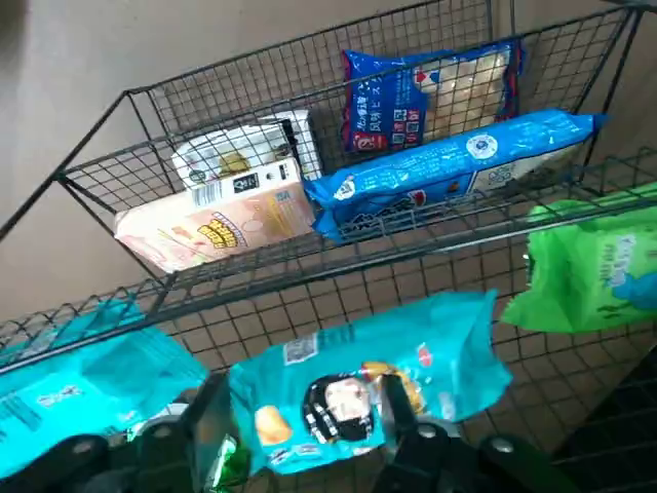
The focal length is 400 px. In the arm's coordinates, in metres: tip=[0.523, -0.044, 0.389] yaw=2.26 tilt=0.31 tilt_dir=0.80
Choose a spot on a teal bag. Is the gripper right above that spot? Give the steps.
Teal bag: at (359, 395)
Spot straight below the gripper: (308, 371)
Gap right in the picture: about 0.020 m
Gap up in the picture: about -0.005 m
Picture right, in the arm's axes = (cos(yaw), sin(yaw)) = (cos(2.26), sin(2.26)) = (-0.636, 0.772)
Picture up, in the arm's axes = (-sin(yaw), cos(yaw)) = (-0.772, -0.636)
Move = gap right * picture right + gap up * picture up = 0.020 * (-0.636, 0.772) + (-0.005) * (-0.772, -0.636) = (-0.009, 0.019) m
Target = tip + move = (0.523, -0.044) + (-0.009, 0.019) = (0.514, -0.025) m
Length of the move = sqrt((-0.009)^2 + 0.019^2) = 0.021 m
Lined up (within 0.02 m)? 0.021 >= 0.02, so no
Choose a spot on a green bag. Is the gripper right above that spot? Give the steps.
Green bag: at (590, 281)
Spot straight below the gripper: (308, 371)
Gap right in the picture: about 0.099 m
Gap up in the picture: about 0.046 m
Picture right, in the arm's axes = (cos(yaw), sin(yaw)) = (cos(2.26), sin(2.26)) = (-0.636, 0.772)
Picture up, in the arm's axes = (-sin(yaw), cos(yaw)) = (-0.772, -0.636)
Move = gap right * picture right + gap up * picture up = 0.099 * (-0.636, 0.772) + 0.046 * (-0.772, -0.636) = (-0.098, 0.047) m
Target = tip + move = (0.523, -0.044) + (-0.098, 0.047) = (0.425, 0.003) m
Length of the move = sqrt((-0.098)^2 + 0.047^2) = 0.109 m
Lined up (within 0.02 m)? 0.109 >= 0.02, so no
